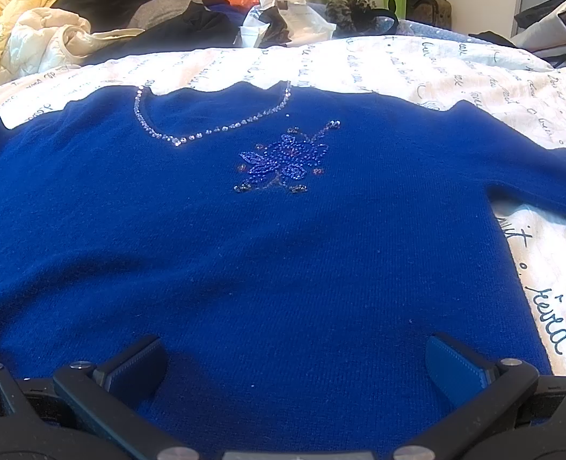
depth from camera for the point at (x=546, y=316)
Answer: The depth is 15.5 cm.
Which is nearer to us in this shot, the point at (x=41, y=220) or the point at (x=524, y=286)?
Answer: The point at (x=524, y=286) is nearer.
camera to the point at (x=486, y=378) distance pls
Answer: Around 8.7 cm.
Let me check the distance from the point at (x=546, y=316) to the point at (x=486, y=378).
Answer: roughly 9.9 cm
